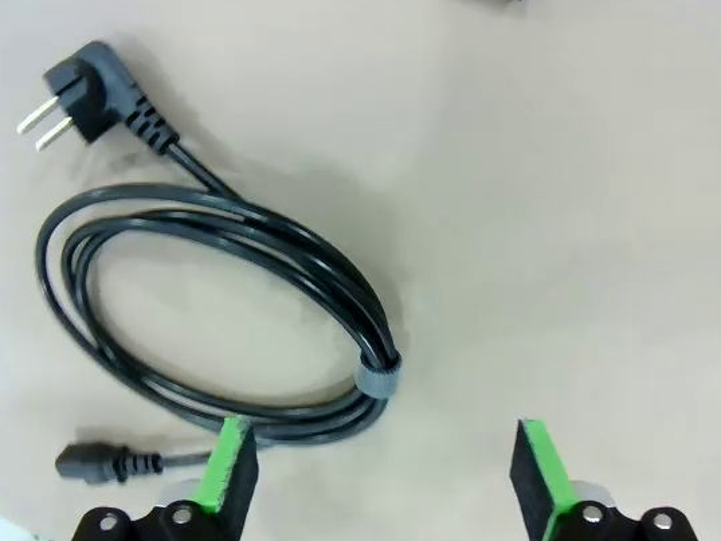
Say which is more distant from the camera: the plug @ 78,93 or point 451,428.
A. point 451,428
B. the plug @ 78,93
A. point 451,428
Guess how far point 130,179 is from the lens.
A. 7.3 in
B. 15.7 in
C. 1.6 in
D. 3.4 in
A. 7.3 in
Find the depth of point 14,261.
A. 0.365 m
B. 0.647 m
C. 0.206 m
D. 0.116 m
C. 0.206 m
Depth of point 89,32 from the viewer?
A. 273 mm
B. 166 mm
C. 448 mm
B. 166 mm
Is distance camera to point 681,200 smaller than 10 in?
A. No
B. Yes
B. Yes
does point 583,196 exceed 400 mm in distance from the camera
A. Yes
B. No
B. No
